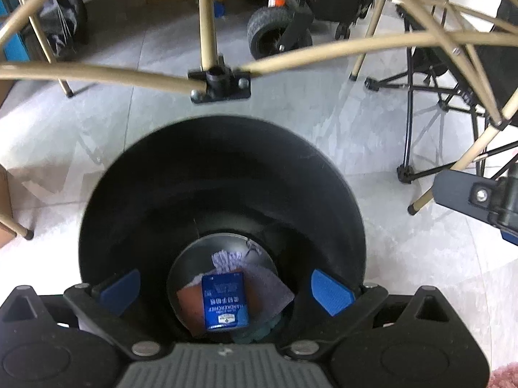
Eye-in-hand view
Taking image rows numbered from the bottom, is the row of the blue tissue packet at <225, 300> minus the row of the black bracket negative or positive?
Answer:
negative
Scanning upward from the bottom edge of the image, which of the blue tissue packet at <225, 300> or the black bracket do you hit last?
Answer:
the black bracket
